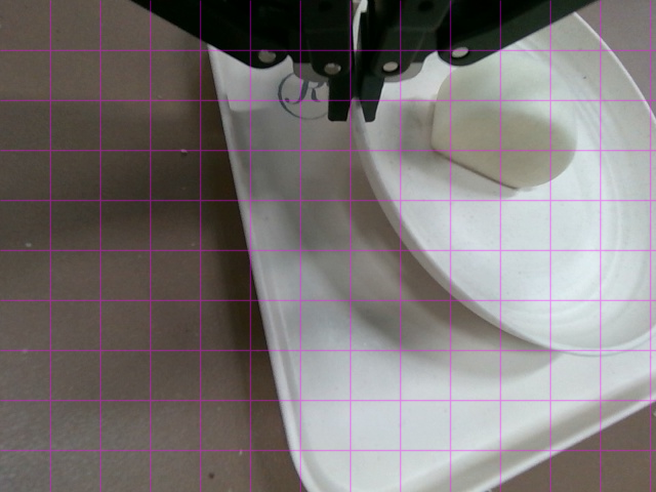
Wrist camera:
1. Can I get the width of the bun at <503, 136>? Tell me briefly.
The bun at <503, 136>: about 6.5 cm.
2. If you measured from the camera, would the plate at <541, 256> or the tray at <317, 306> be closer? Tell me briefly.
The tray is closer to the camera.
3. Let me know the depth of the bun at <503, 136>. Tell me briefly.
Maybe 17.4 cm.
